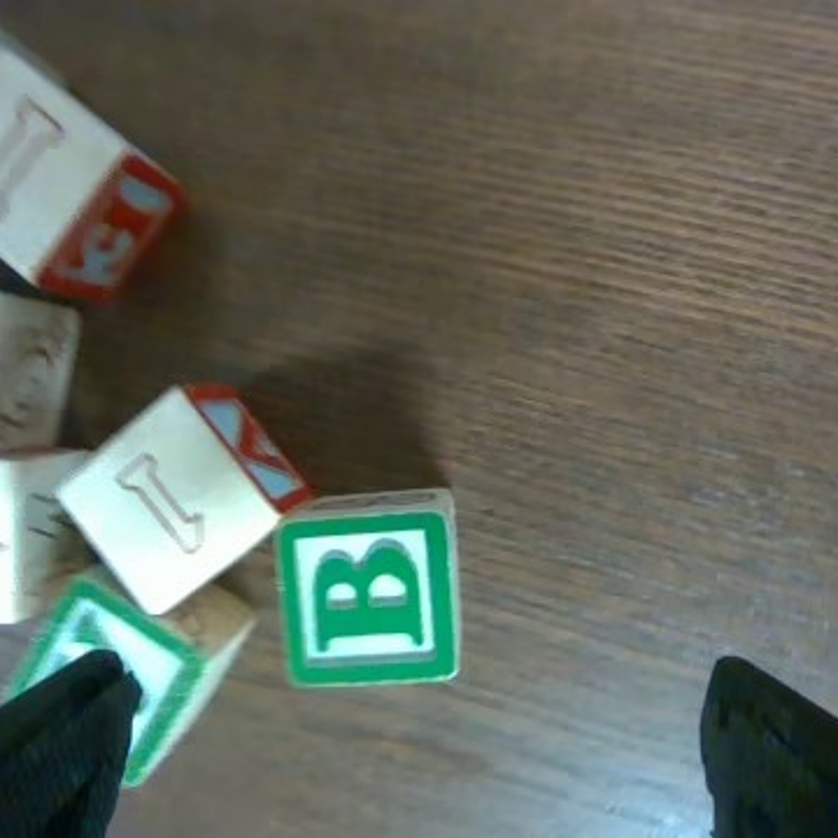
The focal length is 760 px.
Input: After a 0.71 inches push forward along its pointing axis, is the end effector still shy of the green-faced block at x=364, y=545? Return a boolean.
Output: true
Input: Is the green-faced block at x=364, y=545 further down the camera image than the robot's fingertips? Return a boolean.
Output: false
